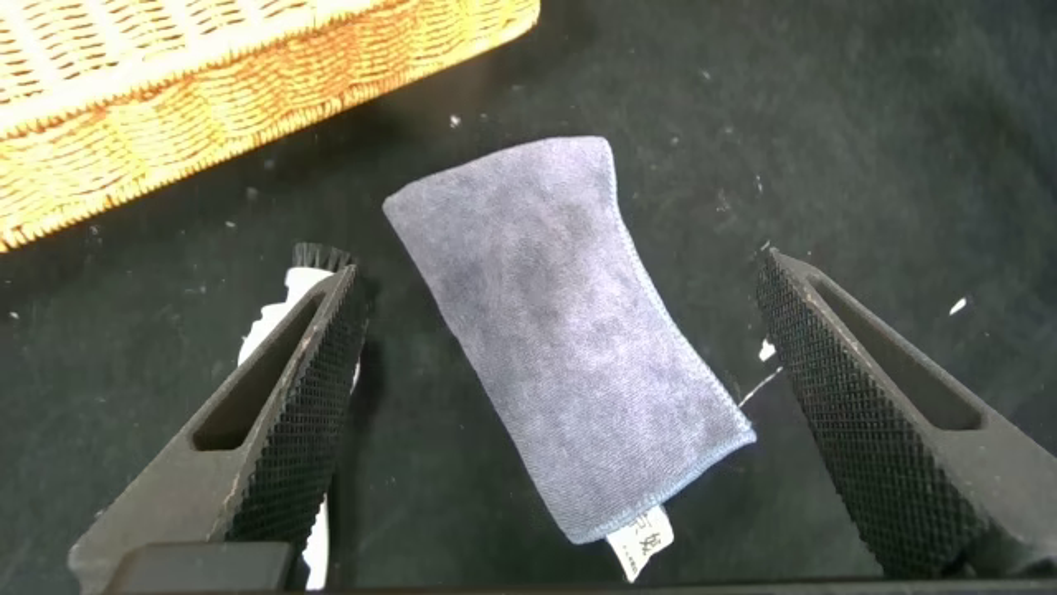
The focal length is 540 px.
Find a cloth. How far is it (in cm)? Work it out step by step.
Pixel: (621, 418)
Opposite edges: (485, 158), (671, 495)
Size in pixels = sqrt((671 - 485)^2 + (495 - 158)^2) = 385 px
Physical size ≈ 16.6 cm
Depth = focal length * physical size / size in pixels = 540 * 16.6 / 385 = 23.3 cm
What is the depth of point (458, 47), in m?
0.271
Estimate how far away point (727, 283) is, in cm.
28.7
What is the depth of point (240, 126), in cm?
22.8
